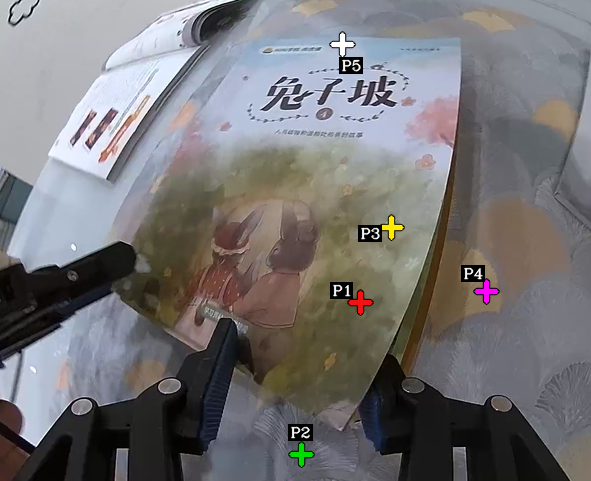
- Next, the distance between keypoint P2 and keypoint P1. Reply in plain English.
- Going straight from keypoint P2 to keypoint P1 covers 8.9 cm.
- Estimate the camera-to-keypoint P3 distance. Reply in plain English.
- From the viewpoint of this photo, keypoint P3 is 12.8 cm away.
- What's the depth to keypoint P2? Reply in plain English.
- Measured from the camera, keypoint P2 is 12.9 cm away.
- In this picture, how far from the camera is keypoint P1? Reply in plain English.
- Along the camera's viewing axis, keypoint P1 is 12.0 cm out.
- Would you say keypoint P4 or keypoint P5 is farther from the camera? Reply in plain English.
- Of the pair keypoint P4 and keypoint P5, the one farther out is keypoint P5.
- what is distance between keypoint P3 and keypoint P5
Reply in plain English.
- A string stretched from keypoint P3 to keypoint P5 would measure 15.6 cm.
